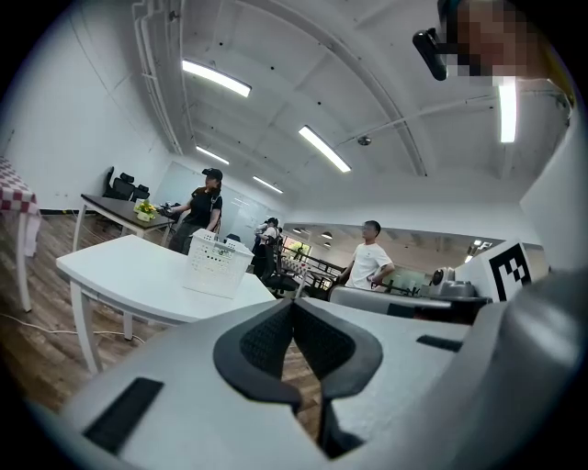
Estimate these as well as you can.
What's the range from the camera to the spot at (209, 246)?
Around 44 centimetres
Nearer to camera: the spot at (401, 139), or the spot at (322, 124)?
The spot at (401, 139)
Check: the spot at (412, 197) nearer than 400 centimetres to camera? Yes or no?
Yes
Can you estimate how far the spot at (401, 139) is from the spot at (209, 246)?
Around 296 centimetres
How do the spot at (380, 196) and the spot at (310, 111) compare, which is closer to the camera?
The spot at (310, 111)
What's the depth to the spot at (245, 187)?
Around 550 centimetres
